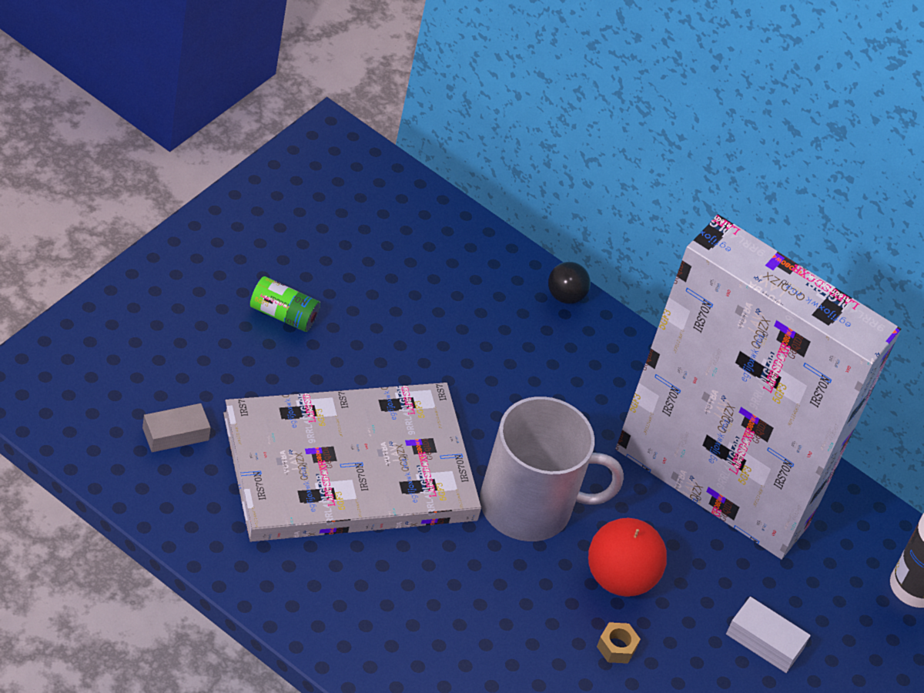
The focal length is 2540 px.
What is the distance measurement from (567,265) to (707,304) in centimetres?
31.0

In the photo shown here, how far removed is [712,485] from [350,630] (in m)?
0.380

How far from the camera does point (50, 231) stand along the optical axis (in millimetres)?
3734

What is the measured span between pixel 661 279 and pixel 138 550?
75.9cm

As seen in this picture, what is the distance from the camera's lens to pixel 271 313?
8.120 ft

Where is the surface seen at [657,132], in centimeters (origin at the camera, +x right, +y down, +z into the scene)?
(20.6, -22.5, 267.2)

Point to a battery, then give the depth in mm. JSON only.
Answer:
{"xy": [285, 303], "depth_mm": 2466}

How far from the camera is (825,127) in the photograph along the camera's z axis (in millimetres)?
2515

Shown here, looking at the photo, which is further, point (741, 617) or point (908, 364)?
point (908, 364)

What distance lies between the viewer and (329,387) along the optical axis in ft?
8.030

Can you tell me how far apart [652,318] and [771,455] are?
54.2 centimetres

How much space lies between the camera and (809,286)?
2.221m

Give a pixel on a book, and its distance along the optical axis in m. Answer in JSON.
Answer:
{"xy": [349, 461], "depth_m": 2.370}

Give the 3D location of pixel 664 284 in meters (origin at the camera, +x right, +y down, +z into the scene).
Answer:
(0.223, -0.068, 2.801)

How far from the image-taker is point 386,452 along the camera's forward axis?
2384mm

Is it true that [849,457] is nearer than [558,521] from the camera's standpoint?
No

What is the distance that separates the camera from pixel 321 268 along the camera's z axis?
8.337 feet

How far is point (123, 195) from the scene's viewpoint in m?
3.802

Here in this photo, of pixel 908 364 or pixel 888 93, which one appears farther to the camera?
pixel 908 364
